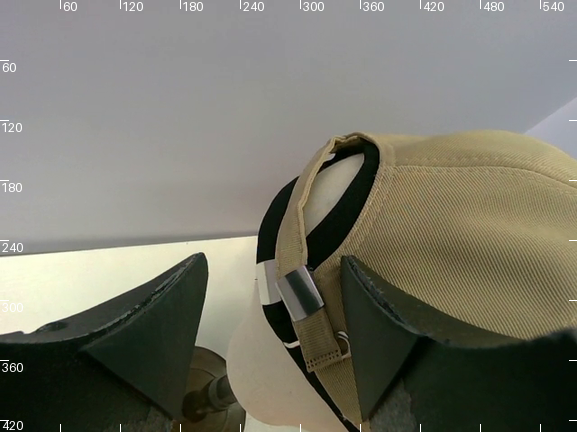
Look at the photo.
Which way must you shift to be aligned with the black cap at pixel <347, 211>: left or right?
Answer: right
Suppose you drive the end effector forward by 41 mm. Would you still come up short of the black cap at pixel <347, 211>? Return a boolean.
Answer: false
